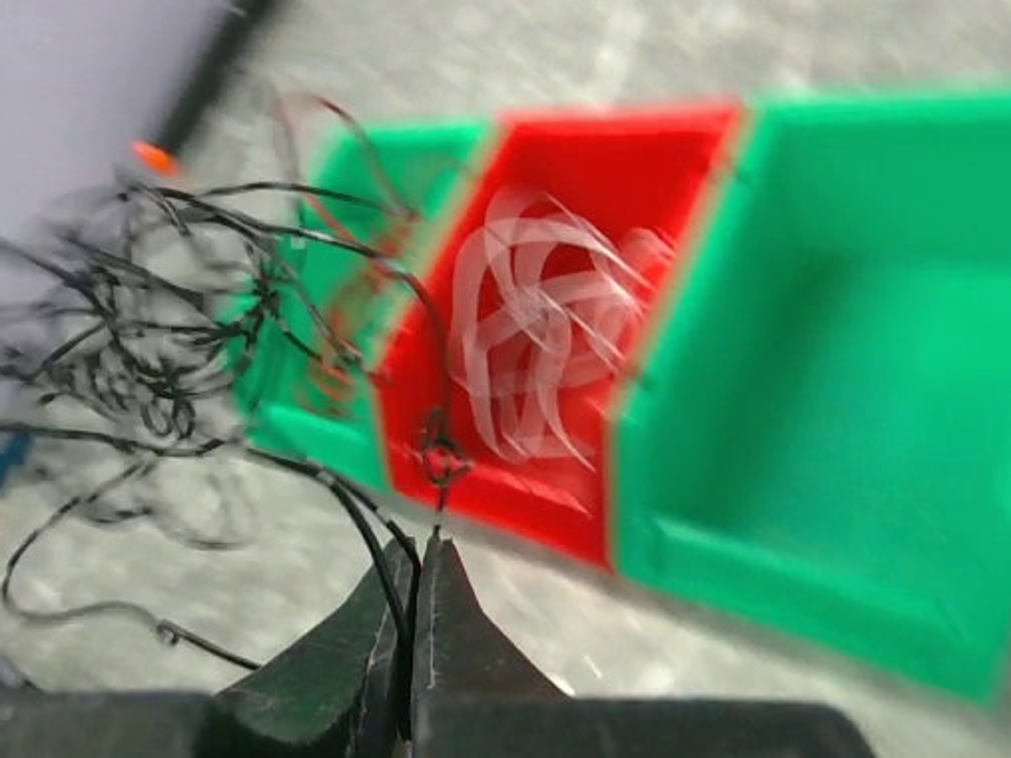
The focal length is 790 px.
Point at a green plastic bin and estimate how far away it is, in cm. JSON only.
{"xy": [844, 439], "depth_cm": 29.9}
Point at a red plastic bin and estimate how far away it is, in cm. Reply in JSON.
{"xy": [631, 170], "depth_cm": 34.6}
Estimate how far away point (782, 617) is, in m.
0.253
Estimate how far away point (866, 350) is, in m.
0.310
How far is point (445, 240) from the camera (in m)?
0.351
